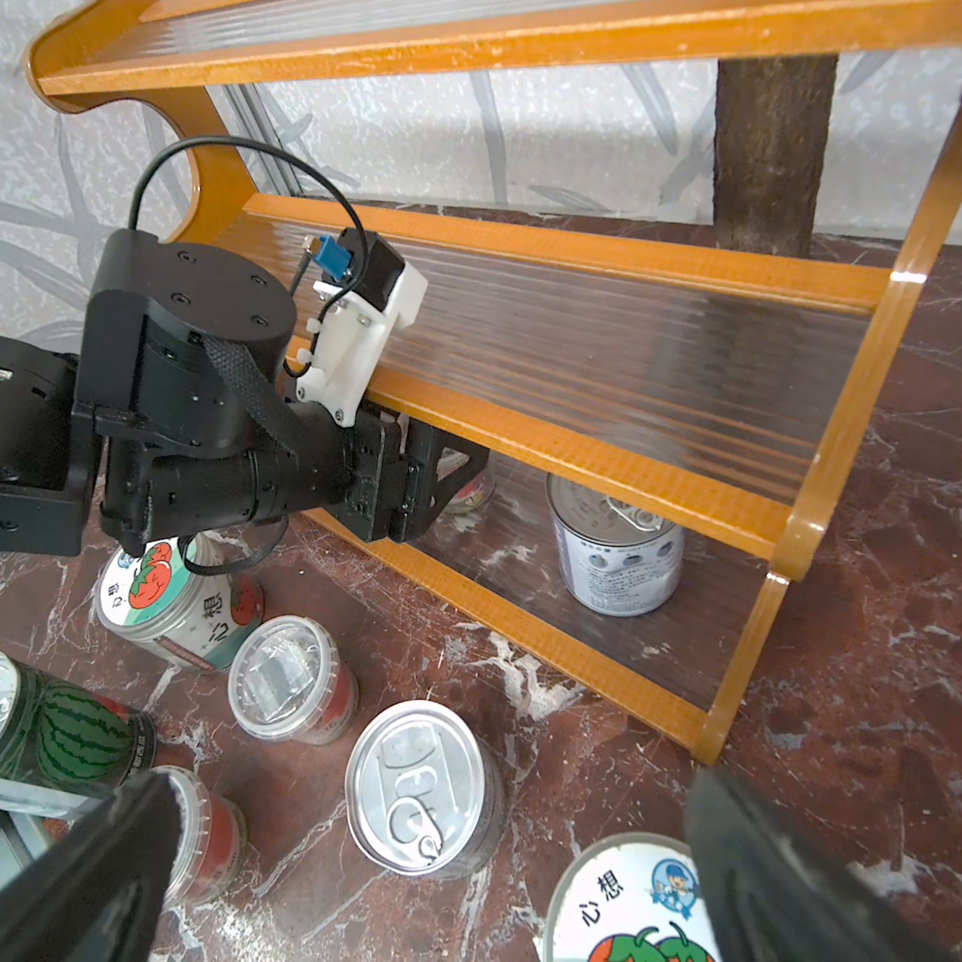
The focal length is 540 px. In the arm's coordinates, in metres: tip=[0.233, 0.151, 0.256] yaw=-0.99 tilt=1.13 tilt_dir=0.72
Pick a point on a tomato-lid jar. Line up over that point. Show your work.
Tomato-lid jar: pixel (628, 903)
Where the gripper would land: (573, 883)
Error right in the image ~ 0.027 m
Error up in the image ~ -0.010 m
Image right, in the arm's axes = (cos(yaw), sin(yaw)) = (cos(-0.99), sin(-0.99)) = (0.549, -0.836)
Image up, in the arm's axes = (-sin(yaw), cos(yaw)) = (0.836, 0.549)
Move = error right * image right + error up * image up = 0.027 * (0.549, -0.836) + (-0.010) * (0.836, 0.549) = (0.006, -0.028) m
New position = tip + move = (0.233, 0.151) + (0.006, -0.028) = (0.239, 0.123) m
Length of the move = sqrt(0.006**2 + (-0.028)**2) = 0.029 m
Lined up already (within 0.02 m)? 0.029 >= 0.02, so no
